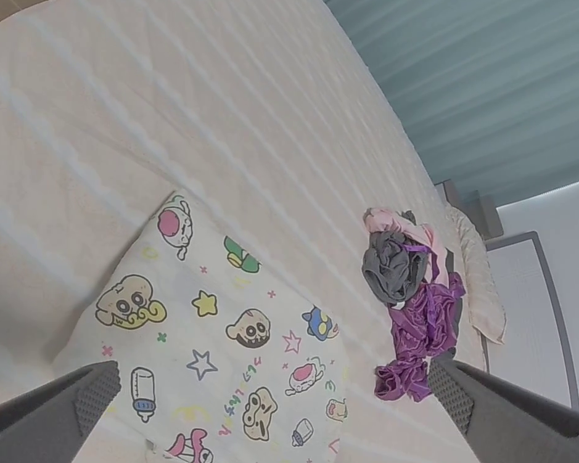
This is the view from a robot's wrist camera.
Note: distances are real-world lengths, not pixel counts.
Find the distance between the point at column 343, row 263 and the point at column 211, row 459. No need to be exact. 38cm
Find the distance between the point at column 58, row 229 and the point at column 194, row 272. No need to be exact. 11cm
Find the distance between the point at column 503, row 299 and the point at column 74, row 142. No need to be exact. 200cm
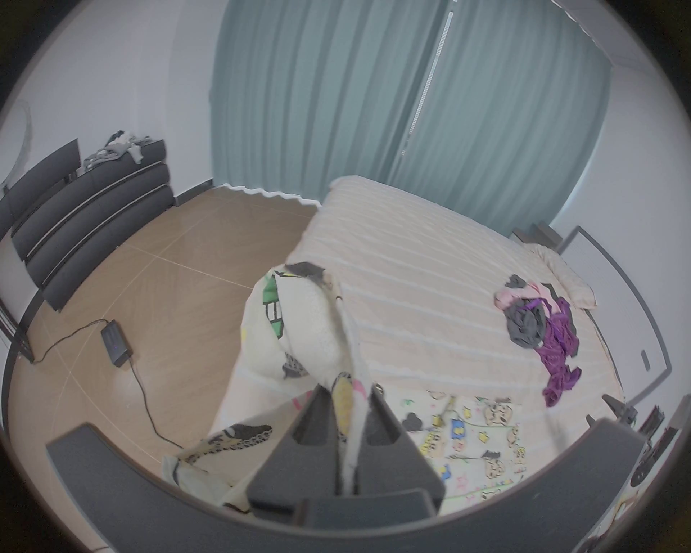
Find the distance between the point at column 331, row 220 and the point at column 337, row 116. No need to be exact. 108cm
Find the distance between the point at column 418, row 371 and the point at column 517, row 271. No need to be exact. 89cm
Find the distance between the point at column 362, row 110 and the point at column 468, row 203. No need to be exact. 112cm
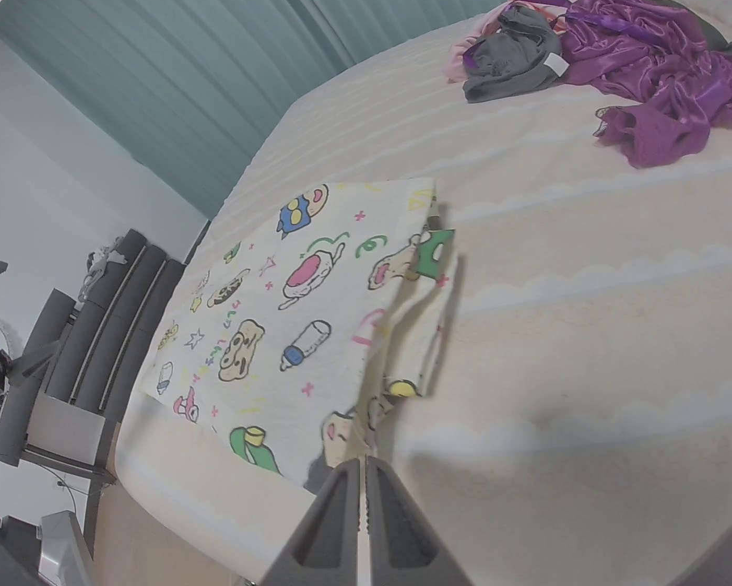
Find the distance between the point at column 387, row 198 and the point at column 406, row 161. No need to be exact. 13cm
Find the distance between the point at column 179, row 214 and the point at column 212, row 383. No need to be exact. 226cm
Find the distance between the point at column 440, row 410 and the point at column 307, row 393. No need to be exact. 6cm
